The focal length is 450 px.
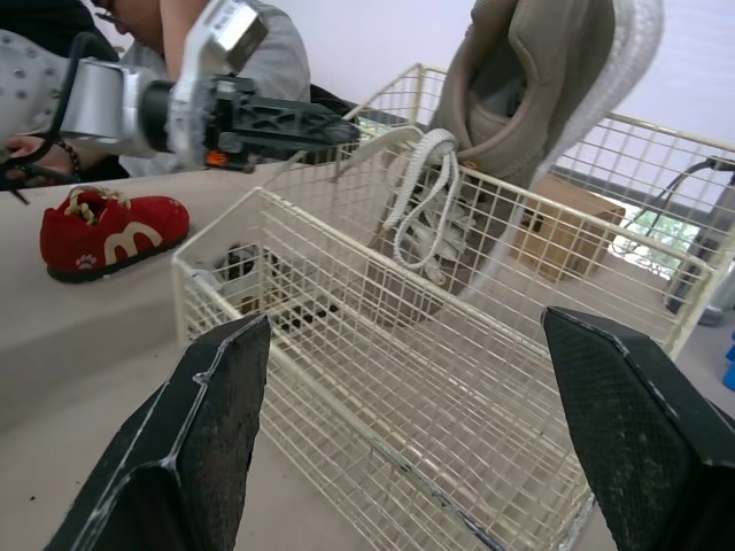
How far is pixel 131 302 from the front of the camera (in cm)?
39.6

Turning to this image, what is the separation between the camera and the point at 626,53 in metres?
0.215

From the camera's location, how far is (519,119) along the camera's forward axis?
0.244 metres

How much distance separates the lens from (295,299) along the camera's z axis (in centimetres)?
38.6

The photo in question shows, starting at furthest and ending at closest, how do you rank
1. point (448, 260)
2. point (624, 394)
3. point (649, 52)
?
point (448, 260) > point (649, 52) > point (624, 394)

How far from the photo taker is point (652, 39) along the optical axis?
0.708 feet

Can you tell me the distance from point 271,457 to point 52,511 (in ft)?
0.385

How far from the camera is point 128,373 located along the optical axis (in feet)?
1.062

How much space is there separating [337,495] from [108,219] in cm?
32.3

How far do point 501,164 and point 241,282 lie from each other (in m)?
0.206

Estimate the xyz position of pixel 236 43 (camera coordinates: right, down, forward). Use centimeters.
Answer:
(-8.3, -14.9, 28.2)

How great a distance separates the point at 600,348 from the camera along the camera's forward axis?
7.8cm

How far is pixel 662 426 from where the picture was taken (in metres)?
0.062

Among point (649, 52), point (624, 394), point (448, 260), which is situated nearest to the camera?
point (624, 394)

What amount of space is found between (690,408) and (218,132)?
0.947ft

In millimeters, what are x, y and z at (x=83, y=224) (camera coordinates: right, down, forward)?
(-255, -49, 401)

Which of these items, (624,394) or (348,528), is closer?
(624,394)

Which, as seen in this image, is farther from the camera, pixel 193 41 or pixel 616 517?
pixel 193 41

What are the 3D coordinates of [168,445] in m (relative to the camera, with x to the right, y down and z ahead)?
(-0.026, 0.022, 0.059)

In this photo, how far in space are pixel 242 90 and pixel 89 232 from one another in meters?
0.224

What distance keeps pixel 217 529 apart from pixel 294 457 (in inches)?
8.98

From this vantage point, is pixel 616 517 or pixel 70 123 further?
pixel 70 123

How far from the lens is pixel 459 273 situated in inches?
12.72
